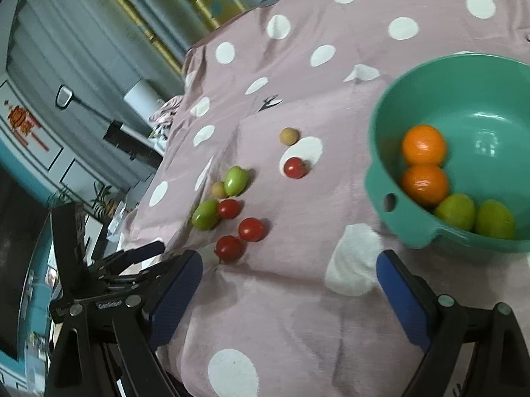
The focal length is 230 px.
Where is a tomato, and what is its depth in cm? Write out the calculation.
Position in the image: (251, 229)
Edges: (238, 229), (265, 229)
Size in the image = 265 - 238 = 27 px
True size ~ 3.1 cm
Distance = focal length * true size / size in the image = 230 * 3.1 / 27 = 26.4 cm
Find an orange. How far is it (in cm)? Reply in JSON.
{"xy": [423, 144], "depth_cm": 18.0}
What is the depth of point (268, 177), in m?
0.329
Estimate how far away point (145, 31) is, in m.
0.815
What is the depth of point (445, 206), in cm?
14.7
